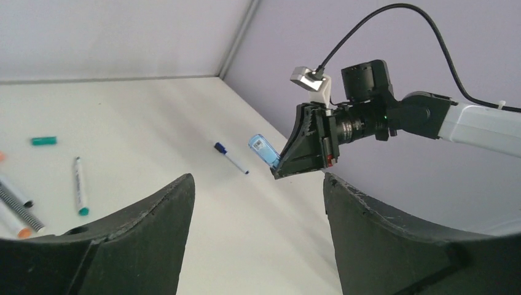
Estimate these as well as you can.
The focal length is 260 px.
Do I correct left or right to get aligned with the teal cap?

Left

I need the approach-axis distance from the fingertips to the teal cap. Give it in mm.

About 197 mm

